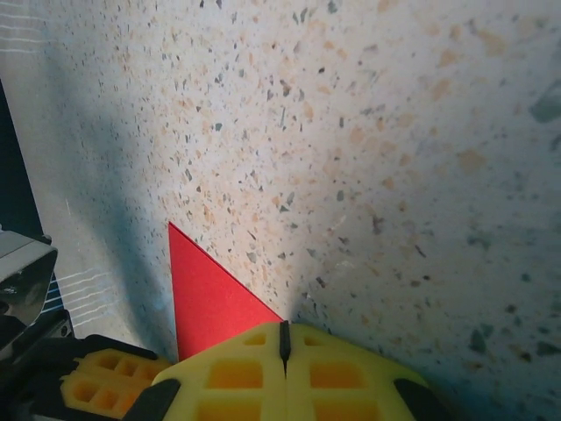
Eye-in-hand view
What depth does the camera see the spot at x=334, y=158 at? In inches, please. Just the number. 2.8
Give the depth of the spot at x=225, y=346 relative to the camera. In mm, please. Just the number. 75
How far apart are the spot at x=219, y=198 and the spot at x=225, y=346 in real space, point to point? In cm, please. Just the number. 4.8
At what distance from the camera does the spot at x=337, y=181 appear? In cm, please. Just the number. 7.1
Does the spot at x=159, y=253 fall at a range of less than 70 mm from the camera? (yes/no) no
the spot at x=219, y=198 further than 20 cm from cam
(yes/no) no
